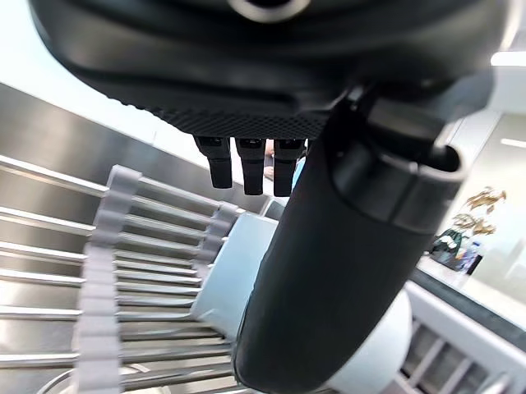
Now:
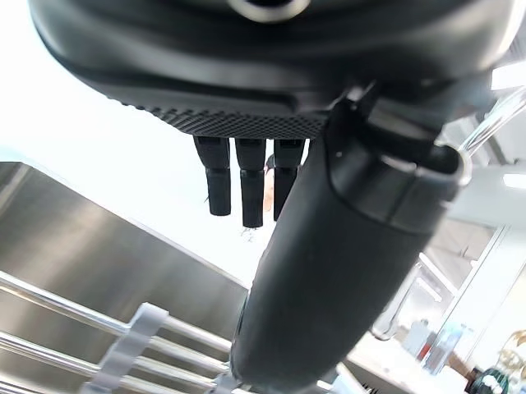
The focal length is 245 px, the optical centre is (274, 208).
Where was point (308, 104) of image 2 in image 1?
on the gripper
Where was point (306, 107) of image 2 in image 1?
on the gripper
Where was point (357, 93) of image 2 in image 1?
on the gripper
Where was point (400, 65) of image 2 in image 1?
on the gripper
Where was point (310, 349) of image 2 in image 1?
on the gripper
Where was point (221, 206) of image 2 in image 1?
moved
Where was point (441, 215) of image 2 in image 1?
on the gripper
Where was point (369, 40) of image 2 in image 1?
on the gripper
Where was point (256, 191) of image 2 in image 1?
moved
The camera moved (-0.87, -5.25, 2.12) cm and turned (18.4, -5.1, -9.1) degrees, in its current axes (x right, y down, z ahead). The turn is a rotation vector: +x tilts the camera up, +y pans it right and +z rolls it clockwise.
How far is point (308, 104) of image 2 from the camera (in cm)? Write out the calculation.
Match in image 1: it moves with the camera, so can't triangulate
Depth ≈ 5.0 cm
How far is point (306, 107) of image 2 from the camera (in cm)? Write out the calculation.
Match in image 1: it moves with the camera, so can't triangulate
Depth ≈ 5.1 cm
